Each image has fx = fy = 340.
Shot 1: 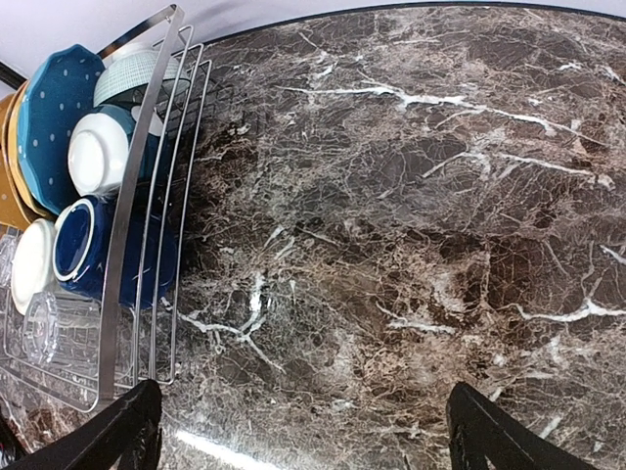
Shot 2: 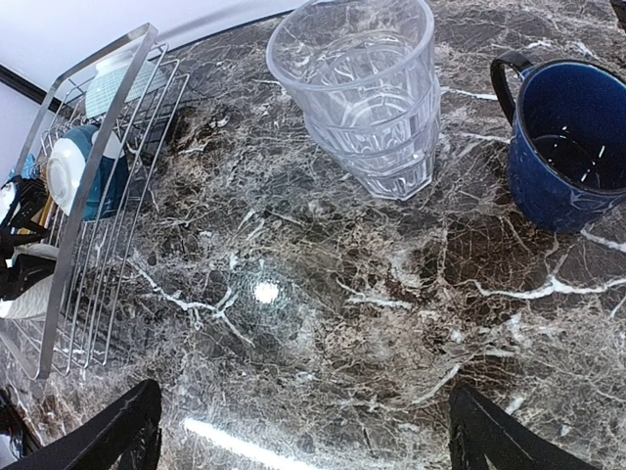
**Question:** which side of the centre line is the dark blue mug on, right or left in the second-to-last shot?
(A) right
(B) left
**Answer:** B

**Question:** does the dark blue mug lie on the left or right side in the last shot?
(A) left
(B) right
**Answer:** B

